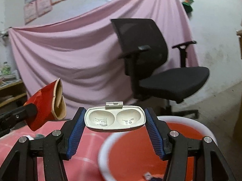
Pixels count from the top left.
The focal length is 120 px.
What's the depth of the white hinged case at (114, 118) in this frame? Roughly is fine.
0.11 m.
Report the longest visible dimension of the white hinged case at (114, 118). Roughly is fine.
0.06 m.
